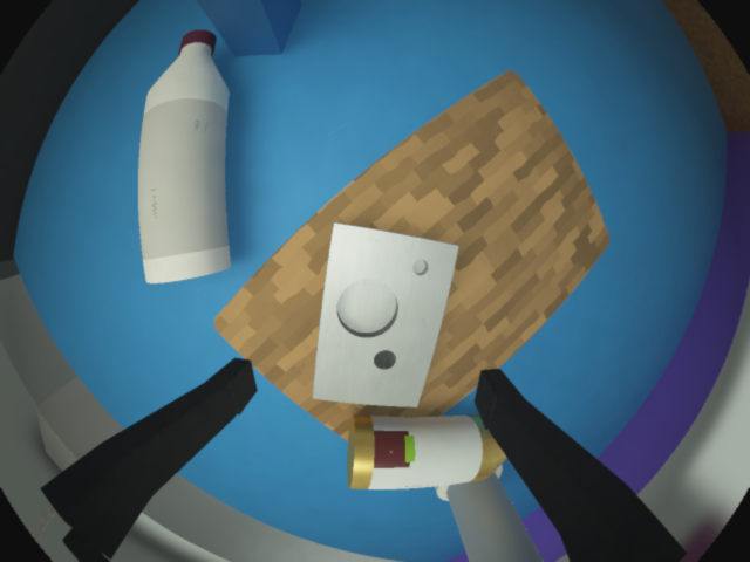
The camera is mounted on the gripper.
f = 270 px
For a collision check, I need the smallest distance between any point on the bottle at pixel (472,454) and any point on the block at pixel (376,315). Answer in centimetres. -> 2.1
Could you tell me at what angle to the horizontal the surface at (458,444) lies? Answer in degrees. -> 57
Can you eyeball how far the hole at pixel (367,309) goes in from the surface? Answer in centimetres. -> 0.9
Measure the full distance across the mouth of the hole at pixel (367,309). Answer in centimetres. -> 4.0
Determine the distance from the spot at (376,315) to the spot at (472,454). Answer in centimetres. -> 14.6
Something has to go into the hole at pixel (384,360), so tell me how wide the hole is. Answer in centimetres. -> 1.6
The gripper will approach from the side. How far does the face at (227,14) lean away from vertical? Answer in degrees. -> 0
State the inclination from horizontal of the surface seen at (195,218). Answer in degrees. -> 49
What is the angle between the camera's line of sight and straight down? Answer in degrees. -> 13
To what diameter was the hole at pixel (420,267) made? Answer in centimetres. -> 1.1
